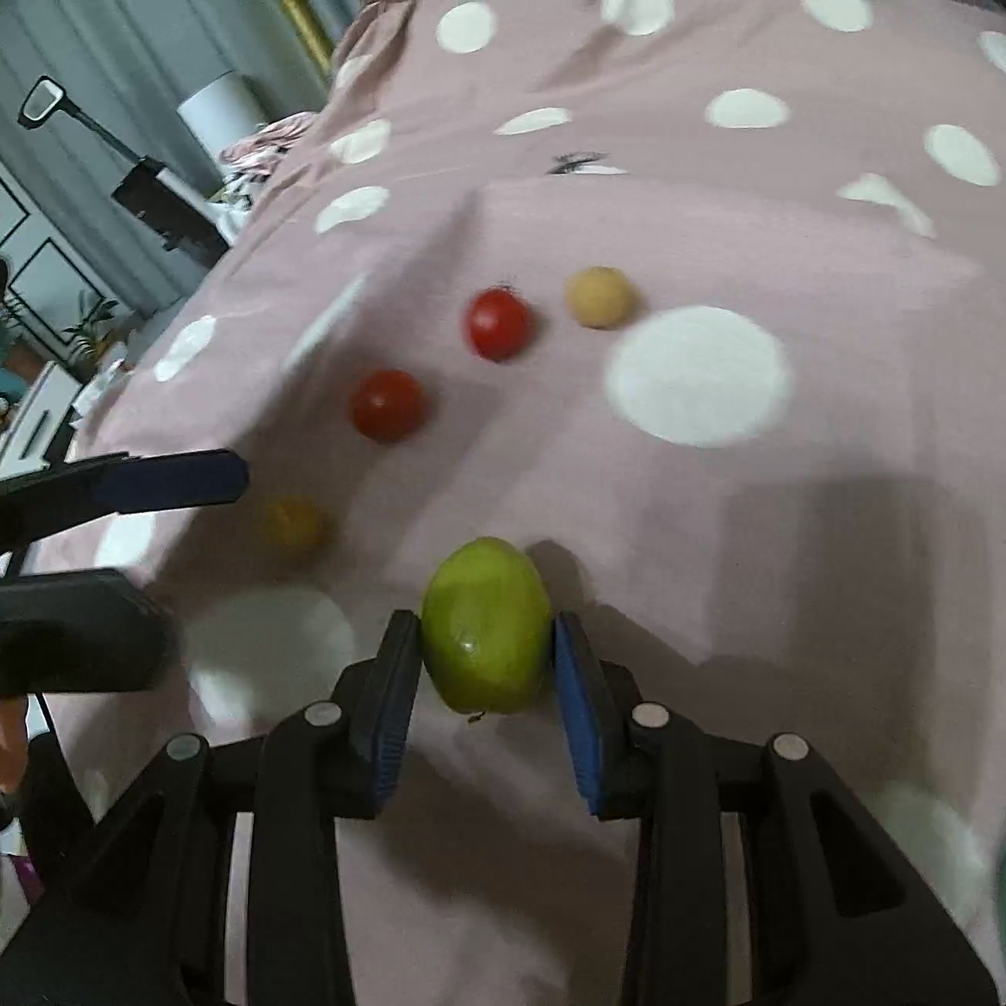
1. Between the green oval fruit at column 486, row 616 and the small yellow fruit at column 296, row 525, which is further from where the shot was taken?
The small yellow fruit.
